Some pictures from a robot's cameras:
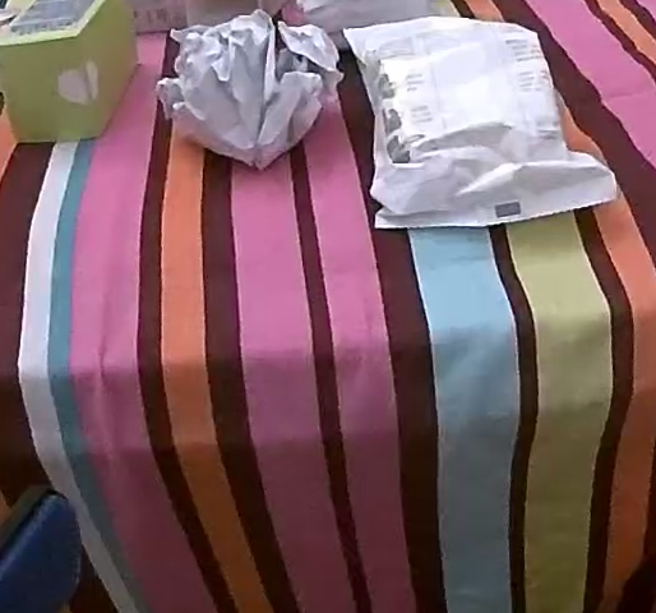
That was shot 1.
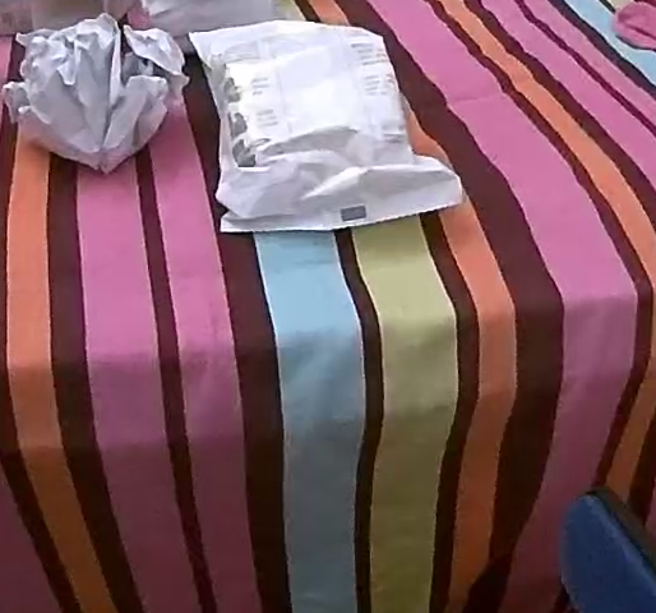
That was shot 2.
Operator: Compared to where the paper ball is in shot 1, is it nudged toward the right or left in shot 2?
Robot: left
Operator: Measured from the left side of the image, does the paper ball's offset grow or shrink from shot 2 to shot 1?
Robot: grow
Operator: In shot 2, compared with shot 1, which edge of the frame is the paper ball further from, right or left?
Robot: right
